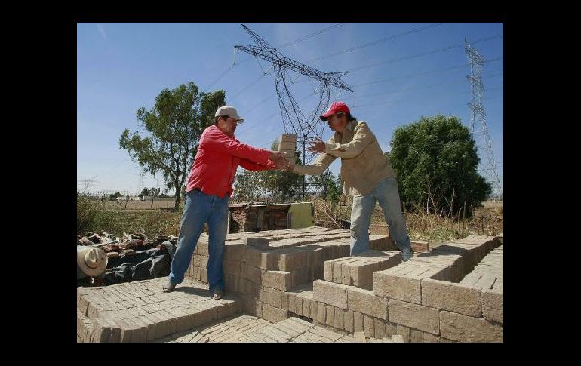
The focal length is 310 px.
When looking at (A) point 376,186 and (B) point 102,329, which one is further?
(A) point 376,186

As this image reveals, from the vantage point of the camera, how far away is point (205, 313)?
9.84ft

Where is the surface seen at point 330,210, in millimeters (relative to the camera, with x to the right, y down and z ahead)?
(1442, 989, 11242)

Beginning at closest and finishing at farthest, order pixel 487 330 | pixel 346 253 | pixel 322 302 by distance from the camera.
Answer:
pixel 487 330, pixel 322 302, pixel 346 253

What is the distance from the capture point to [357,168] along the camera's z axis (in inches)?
148

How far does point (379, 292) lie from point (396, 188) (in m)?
1.57

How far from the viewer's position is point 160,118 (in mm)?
22953

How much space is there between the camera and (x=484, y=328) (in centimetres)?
198

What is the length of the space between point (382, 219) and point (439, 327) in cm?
1098

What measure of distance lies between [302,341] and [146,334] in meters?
1.30

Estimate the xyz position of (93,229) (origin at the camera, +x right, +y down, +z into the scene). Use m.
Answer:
(-6.00, 1.43, 9.43)

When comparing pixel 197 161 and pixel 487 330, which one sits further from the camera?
pixel 197 161

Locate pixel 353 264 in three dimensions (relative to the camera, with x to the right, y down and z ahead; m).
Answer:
(0.55, 0.72, 2.72)

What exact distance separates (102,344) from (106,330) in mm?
106

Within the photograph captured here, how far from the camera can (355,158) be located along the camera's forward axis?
3771 mm

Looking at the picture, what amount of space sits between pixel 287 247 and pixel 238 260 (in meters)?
0.63

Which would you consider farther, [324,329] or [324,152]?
[324,152]

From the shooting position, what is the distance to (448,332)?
210 cm

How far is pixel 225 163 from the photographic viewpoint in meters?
3.62

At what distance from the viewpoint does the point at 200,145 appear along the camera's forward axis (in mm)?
3643

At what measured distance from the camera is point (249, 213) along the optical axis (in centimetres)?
853

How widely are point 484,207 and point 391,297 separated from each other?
18.9 meters

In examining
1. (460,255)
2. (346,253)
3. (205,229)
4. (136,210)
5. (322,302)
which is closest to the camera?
(322,302)
